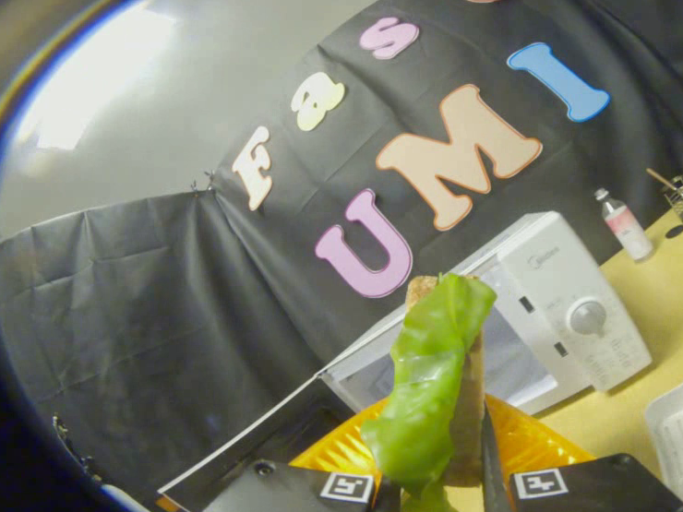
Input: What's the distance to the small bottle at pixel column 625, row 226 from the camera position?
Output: 385 mm
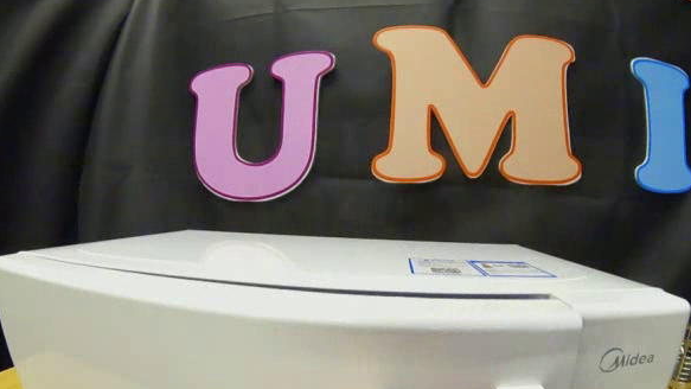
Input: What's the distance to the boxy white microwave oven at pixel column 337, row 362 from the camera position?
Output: 129 mm
